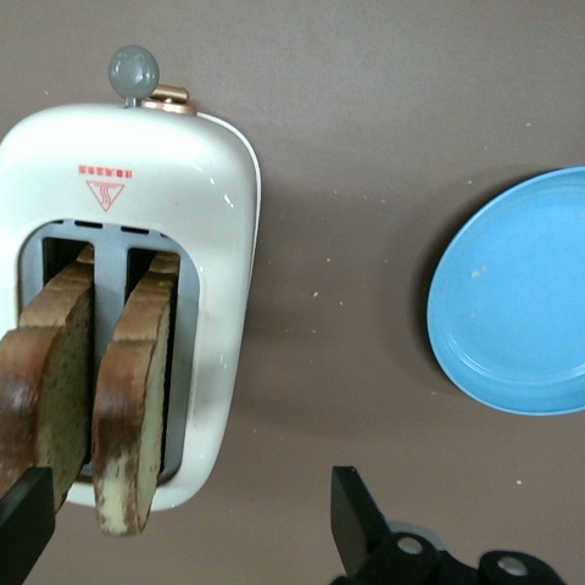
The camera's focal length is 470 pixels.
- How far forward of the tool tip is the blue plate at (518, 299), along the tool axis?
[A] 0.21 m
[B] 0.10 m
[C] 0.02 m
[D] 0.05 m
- [A] 0.21 m
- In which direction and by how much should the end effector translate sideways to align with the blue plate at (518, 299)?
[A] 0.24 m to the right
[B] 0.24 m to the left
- [A] 0.24 m to the right
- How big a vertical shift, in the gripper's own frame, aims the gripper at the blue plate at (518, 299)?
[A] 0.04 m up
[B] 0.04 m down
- [A] 0.04 m up
